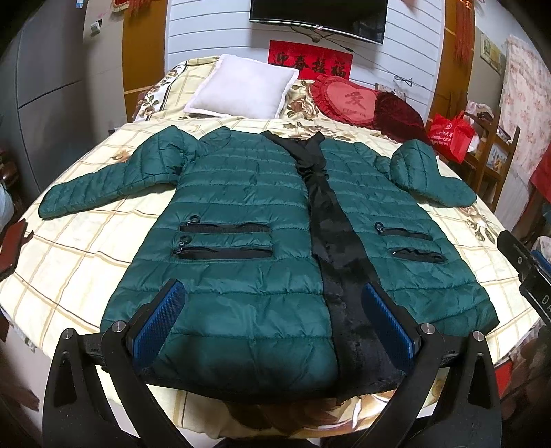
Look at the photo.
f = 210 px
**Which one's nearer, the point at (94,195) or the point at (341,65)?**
the point at (94,195)

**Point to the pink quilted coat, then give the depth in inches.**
no pink quilted coat in view

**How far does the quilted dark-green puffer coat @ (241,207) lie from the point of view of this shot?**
11.2 in

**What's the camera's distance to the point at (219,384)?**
4.6 in

